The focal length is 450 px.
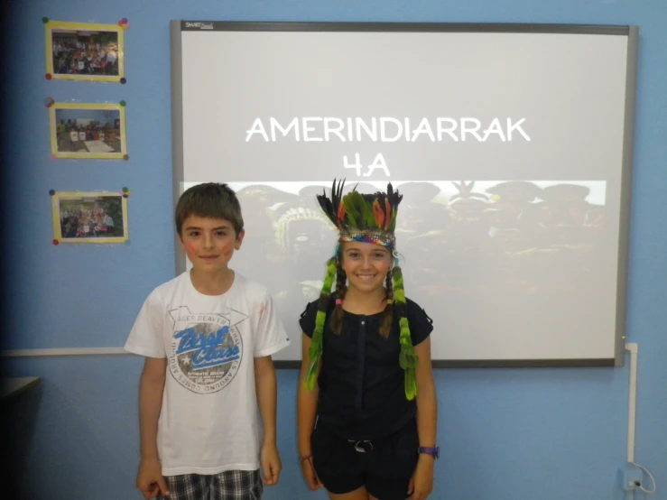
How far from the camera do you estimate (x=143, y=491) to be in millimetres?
1286

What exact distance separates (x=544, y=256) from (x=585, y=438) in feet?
2.42

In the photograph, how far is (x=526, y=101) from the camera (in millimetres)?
1637

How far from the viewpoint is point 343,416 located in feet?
4.34

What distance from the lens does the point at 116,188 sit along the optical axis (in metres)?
1.64

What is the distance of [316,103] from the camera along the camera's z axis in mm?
1610

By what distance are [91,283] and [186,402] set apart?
69cm

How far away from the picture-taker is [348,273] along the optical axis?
1.32 meters

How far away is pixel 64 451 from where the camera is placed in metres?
1.69

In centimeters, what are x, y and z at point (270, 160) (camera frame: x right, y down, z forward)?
(-23, -32, 162)

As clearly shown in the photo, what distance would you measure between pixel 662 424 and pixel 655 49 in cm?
144

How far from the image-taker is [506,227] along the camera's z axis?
1.66 metres

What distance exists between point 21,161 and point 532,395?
209 cm

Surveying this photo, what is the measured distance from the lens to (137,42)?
5.27 feet

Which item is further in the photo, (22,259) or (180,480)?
(22,259)

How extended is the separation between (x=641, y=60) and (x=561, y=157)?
48 cm

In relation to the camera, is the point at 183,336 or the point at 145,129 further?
the point at 145,129

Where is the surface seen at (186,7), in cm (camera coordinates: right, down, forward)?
(-52, -86, 160)

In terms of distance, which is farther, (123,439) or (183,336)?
(123,439)

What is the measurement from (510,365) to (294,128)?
3.90 ft

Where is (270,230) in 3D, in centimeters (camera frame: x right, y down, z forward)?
(-23, -7, 164)
